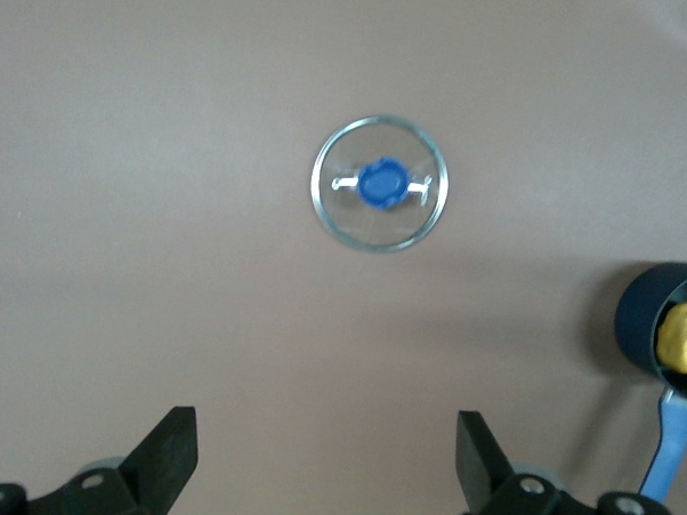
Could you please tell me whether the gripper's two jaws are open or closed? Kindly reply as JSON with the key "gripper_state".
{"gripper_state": "open"}
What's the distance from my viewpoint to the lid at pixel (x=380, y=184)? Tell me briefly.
About 20.5 inches.
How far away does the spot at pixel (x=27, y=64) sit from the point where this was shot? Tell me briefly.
The depth is 22.0 inches.
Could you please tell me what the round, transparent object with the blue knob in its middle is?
A glass lid.
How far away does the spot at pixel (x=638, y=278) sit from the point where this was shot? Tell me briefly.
The camera is 22.8 inches from the spot at pixel (x=638, y=278).
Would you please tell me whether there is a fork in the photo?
No, there isn't.
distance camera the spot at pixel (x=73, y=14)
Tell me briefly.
21.7 inches, roughly.
